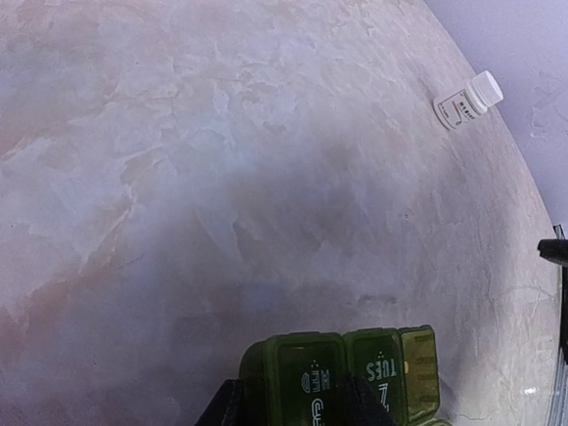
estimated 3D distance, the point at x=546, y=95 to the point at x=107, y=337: 69.1 cm
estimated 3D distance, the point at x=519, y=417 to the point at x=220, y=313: 28.7 cm
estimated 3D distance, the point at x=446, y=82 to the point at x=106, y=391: 39.8 cm
